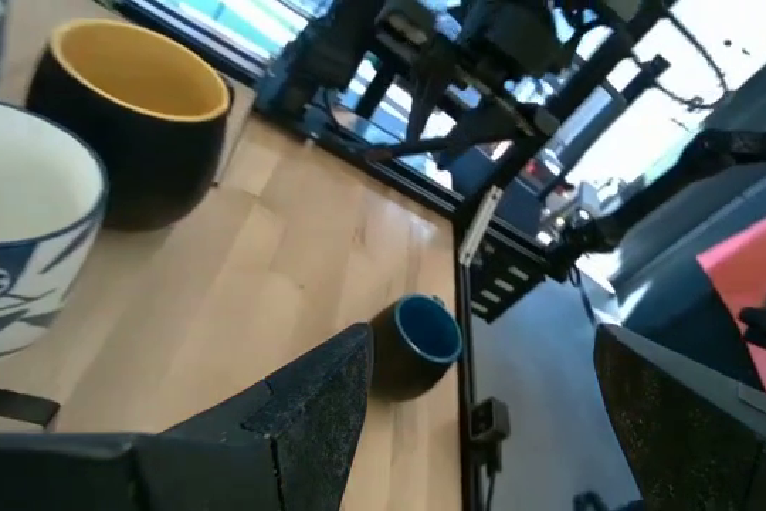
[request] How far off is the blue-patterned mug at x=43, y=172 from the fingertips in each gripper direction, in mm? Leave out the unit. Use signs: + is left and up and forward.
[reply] (182, 24, 100)
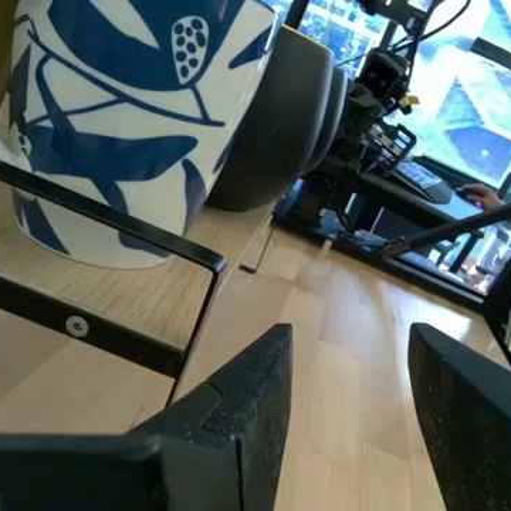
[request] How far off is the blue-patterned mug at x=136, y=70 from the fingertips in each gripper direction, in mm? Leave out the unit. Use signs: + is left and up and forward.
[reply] (63, 63, 58)
